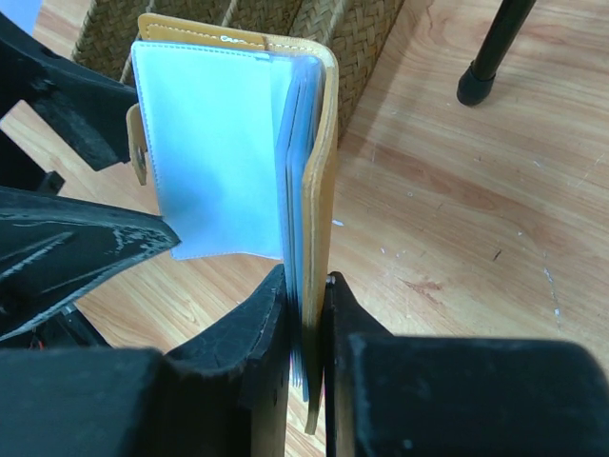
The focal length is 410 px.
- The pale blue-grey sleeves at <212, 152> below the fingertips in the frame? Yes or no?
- no
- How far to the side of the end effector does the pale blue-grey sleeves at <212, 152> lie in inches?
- 1.5 inches left
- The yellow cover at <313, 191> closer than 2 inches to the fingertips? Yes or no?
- no
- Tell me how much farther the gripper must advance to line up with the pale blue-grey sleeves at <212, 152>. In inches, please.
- 1.8 inches
